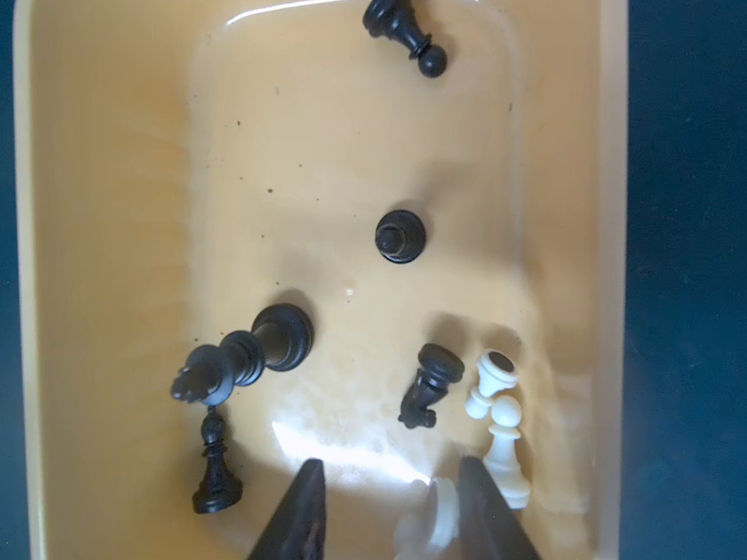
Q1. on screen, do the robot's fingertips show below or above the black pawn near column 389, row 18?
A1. Below.

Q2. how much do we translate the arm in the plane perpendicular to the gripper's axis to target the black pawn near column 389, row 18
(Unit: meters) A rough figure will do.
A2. Right: 0.00 m and up: 0.09 m.

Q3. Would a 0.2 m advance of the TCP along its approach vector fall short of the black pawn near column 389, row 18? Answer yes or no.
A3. No.

